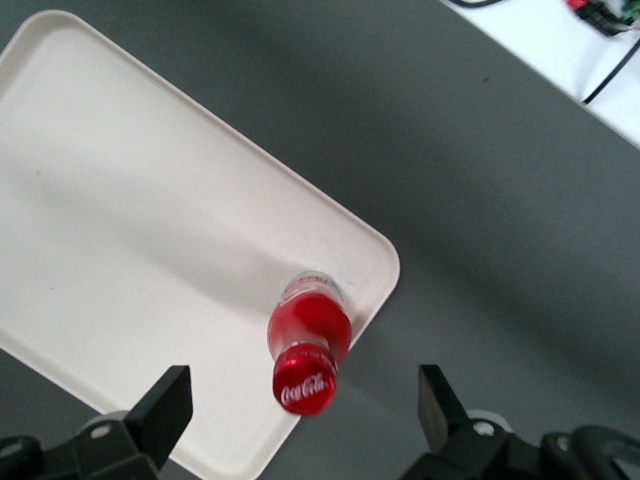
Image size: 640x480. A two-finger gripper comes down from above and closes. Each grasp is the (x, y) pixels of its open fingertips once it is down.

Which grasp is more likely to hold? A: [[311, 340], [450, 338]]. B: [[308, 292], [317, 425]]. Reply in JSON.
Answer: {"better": "B", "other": "finger_hits_object"}

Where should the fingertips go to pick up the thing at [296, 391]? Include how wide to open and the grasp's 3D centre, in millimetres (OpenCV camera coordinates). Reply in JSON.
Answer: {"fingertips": [[254, 352], [352, 344]], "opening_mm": 50, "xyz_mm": [-11, 56, 197]}

